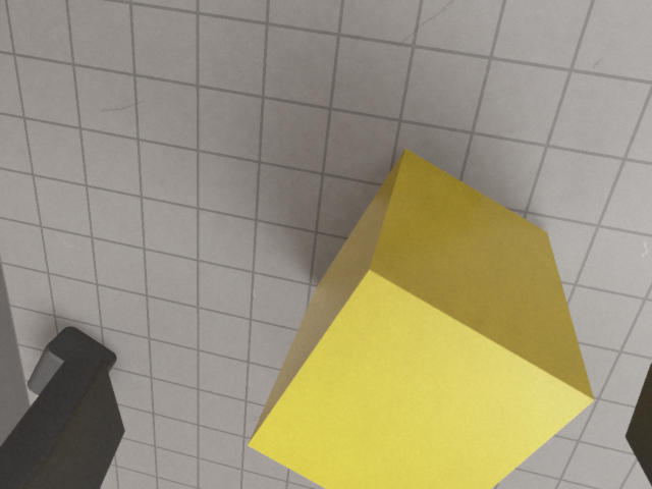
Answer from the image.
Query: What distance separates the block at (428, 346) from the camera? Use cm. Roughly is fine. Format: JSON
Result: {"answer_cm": 11}
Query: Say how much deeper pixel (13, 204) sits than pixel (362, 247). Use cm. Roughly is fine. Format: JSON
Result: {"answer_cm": 7}
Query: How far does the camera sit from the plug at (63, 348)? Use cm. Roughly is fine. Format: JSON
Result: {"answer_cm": 22}
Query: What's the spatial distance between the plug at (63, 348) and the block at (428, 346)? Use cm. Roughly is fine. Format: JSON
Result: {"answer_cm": 17}
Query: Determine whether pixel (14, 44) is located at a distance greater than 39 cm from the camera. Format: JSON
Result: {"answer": false}
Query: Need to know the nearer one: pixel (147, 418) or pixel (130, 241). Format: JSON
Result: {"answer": "pixel (130, 241)"}
